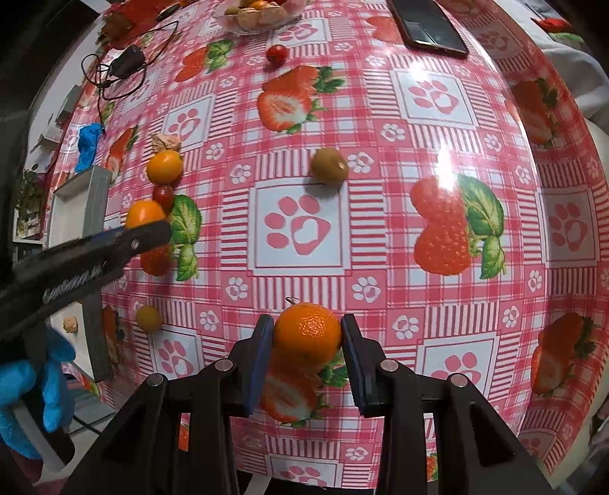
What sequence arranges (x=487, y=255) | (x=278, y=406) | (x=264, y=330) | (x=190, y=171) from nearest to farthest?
(x=264, y=330) → (x=487, y=255) → (x=278, y=406) → (x=190, y=171)

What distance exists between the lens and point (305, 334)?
0.102 metres

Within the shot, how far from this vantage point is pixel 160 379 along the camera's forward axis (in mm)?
60

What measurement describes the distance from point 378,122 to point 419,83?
0.070 metres

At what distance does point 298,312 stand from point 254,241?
0.084 meters

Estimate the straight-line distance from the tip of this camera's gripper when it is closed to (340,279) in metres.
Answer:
0.046

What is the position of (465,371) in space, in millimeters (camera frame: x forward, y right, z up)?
(140, 127, -89)

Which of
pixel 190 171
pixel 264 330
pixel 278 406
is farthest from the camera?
pixel 190 171

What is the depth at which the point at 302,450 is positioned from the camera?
0.160 meters

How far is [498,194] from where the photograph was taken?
0.138m

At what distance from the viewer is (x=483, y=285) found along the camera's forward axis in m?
0.141

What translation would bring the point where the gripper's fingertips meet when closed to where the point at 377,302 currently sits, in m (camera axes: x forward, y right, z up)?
(0.028, 0.048, 0.007)

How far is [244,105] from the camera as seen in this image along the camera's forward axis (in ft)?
0.599

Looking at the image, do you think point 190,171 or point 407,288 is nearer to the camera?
point 407,288

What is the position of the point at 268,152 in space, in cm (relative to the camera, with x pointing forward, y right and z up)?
(17.5, -3.2, 8.8)

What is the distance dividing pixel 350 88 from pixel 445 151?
9.8 centimetres

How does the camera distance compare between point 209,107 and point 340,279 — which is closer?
point 340,279

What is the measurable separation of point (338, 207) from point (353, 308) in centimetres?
7.2

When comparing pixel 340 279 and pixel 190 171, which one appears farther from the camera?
pixel 190 171

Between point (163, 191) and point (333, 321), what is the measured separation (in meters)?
0.182

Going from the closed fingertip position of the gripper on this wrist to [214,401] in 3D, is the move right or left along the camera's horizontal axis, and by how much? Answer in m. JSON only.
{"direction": "left", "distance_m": 0.027}

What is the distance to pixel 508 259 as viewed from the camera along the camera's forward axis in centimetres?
13.6

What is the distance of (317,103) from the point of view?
170 millimetres

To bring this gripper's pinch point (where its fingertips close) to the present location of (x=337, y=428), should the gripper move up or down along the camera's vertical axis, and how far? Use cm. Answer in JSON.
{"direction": "down", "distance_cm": 10.2}

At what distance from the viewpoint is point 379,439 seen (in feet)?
0.487

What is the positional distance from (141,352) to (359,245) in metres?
0.249

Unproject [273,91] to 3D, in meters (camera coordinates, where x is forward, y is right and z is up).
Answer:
(0.178, -0.031, 0.159)
